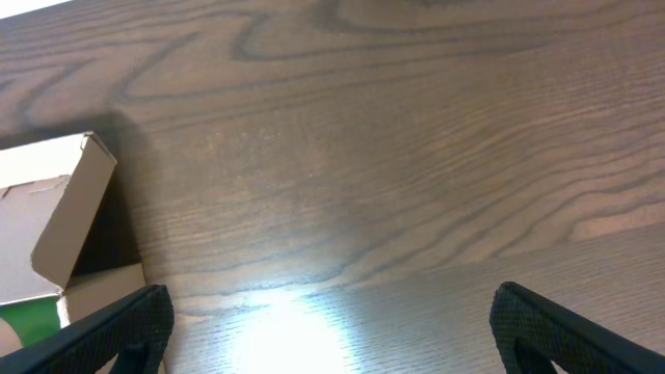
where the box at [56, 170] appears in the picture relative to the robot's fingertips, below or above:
above
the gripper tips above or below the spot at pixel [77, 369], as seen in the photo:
above
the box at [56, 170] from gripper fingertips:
34.3 centimetres
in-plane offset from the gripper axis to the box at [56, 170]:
left 26.0 centimetres and down 4.7 centimetres
